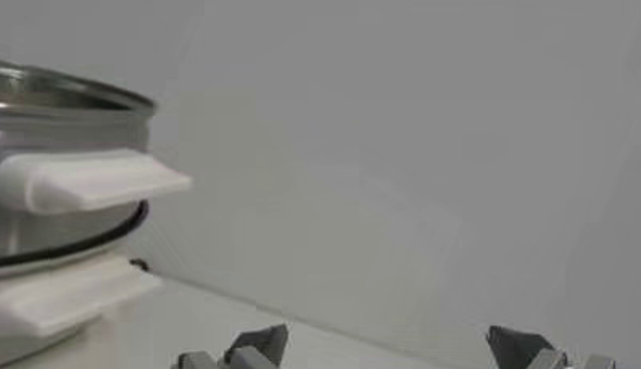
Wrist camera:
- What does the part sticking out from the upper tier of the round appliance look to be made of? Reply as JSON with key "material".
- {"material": "plastic"}
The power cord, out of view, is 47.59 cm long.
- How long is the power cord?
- The power cord is 47.59 cm long.
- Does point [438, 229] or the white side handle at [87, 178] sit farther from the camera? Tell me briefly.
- It would be point [438, 229].
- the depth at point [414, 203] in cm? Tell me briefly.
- Estimated at 53.6 centimeters.
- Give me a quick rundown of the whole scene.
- A round, stacked appliance that looks like a steamer sits at the left edge, partly cut off. The rest is mostly a plain grey wall above a pale surface. Two dark gripper fingertips poke in at the bottom, with nothing between them.
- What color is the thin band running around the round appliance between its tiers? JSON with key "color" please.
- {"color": "black"}
